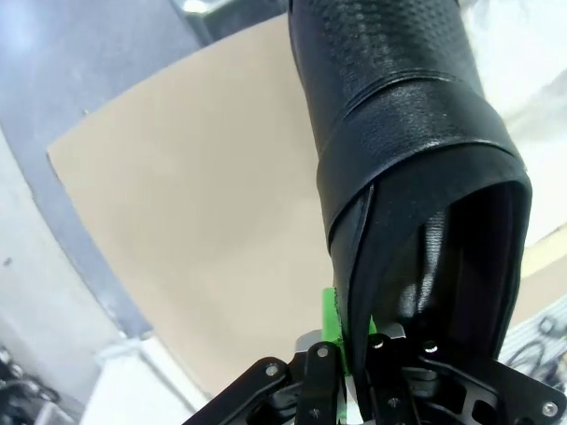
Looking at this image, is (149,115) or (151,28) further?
(151,28)

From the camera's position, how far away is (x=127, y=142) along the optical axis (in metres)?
0.35

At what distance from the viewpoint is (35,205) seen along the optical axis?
4.188ft

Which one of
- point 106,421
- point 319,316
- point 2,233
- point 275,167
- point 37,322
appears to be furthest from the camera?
point 37,322

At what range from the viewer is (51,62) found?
1.06 m

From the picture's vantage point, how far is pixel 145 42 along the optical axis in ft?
3.52

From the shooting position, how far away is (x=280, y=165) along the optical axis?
37.6cm

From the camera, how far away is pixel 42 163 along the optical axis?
1212 millimetres

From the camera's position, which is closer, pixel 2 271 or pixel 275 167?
pixel 275 167

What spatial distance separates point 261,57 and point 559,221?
473 millimetres

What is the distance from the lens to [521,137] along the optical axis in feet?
0.95

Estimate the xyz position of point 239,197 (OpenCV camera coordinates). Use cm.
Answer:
(-5.0, -1.7, 38.8)

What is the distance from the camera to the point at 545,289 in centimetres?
49.4

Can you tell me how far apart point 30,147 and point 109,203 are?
123.3cm

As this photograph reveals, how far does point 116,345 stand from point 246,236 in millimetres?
1638

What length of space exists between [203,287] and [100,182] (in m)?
0.19

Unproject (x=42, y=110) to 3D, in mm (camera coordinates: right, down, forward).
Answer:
(-1011, -433, 1125)
